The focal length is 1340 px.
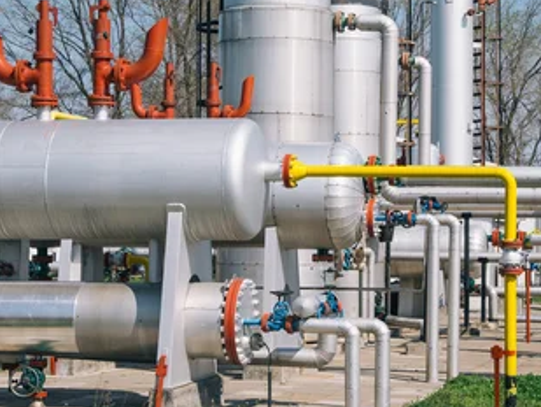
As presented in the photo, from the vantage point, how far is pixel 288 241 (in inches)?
705

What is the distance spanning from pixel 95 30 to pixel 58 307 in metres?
3.56

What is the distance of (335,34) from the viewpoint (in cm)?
2303

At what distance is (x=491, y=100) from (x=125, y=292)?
39.6 meters

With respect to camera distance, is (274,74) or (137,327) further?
(274,74)

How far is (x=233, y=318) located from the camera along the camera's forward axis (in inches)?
569

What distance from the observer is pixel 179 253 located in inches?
571

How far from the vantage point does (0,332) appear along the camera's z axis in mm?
15038

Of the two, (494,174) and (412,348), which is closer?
(494,174)

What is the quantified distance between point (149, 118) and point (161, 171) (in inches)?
88.8

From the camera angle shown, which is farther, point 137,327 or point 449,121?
point 449,121

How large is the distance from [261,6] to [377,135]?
239 inches

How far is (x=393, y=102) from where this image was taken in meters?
22.7

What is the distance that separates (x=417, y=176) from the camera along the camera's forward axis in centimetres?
1435

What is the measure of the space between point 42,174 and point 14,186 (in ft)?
1.18

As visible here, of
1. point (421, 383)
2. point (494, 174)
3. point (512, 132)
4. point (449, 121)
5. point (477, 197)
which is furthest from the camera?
point (512, 132)

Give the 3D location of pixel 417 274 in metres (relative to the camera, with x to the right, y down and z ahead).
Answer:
(3.06, 1.47, 27.94)

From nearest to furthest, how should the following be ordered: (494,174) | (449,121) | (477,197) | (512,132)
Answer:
(494,174) < (477,197) < (449,121) < (512,132)

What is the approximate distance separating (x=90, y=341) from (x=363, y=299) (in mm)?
8623

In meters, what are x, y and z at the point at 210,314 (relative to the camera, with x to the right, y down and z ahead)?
(-0.64, 1.20, 14.55)

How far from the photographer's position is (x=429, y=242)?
1843cm

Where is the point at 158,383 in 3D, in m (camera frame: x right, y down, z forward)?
(-1.17, 1.87, 14.08)

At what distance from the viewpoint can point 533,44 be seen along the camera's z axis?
55.8 meters
